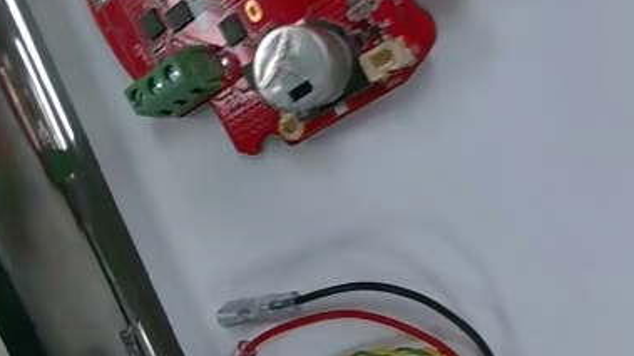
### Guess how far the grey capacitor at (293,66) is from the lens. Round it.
approx. 0.12 metres

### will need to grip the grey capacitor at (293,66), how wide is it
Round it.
approx. 0.02 metres

